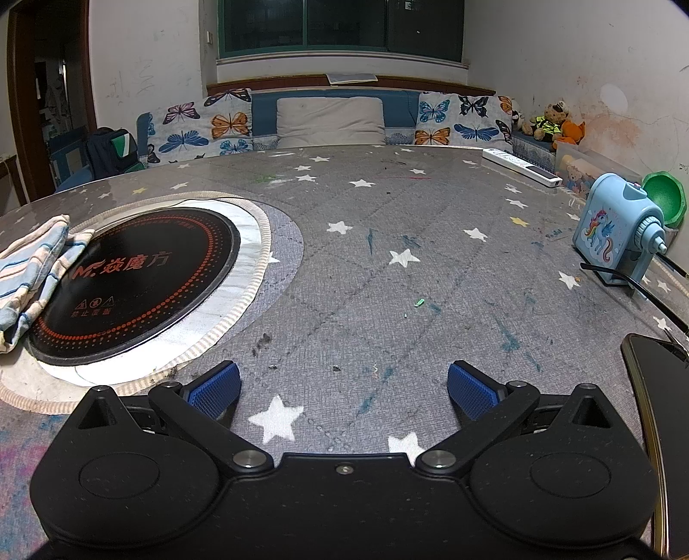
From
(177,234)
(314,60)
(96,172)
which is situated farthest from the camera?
(314,60)

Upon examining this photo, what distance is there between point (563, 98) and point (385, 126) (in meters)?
1.09

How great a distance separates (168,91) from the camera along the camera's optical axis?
1.47m

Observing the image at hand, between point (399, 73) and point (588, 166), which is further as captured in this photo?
point (399, 73)

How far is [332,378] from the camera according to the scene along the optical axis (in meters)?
0.15

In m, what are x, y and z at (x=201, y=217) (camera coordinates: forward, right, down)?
(0.308, -0.152, -0.073)

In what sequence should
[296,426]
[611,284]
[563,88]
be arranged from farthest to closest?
[563,88] > [611,284] > [296,426]

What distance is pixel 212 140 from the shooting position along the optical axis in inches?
57.33

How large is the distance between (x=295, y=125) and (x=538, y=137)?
1.35m

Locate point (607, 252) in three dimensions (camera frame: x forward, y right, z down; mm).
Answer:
(207, 223, -30)

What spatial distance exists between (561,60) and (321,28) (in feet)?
5.79

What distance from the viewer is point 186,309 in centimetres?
19.6

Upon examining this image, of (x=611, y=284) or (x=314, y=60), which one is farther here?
(x=314, y=60)

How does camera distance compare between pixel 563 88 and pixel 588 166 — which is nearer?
pixel 588 166

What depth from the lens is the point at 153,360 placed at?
0.523ft

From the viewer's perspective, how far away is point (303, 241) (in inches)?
10.19

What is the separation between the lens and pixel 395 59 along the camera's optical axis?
6.756 ft

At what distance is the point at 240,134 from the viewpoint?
4.932 ft

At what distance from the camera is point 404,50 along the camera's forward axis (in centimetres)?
210.7

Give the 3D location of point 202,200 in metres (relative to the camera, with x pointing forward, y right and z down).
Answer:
(0.345, -0.170, -0.103)

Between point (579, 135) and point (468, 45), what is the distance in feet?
4.85

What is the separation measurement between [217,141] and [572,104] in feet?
6.41

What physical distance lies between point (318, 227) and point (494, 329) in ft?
0.55
